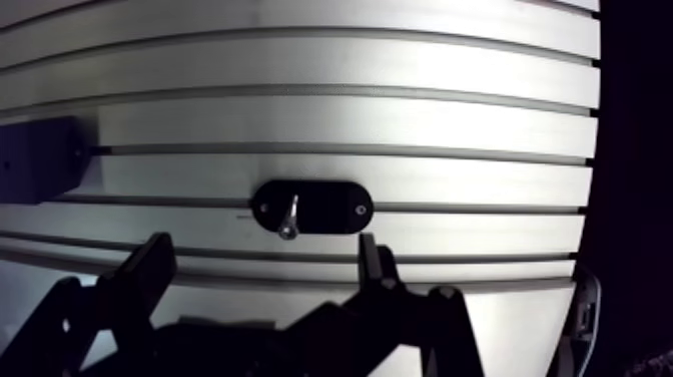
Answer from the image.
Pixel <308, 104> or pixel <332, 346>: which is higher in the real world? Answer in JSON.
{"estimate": "pixel <332, 346>"}
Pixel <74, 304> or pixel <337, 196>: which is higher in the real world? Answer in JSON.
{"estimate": "pixel <74, 304>"}
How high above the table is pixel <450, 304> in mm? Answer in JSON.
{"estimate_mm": 222}
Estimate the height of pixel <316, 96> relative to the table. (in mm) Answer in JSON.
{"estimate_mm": 0}
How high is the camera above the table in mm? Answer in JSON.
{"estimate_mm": 323}
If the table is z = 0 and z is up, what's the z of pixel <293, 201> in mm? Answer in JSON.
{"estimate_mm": 20}
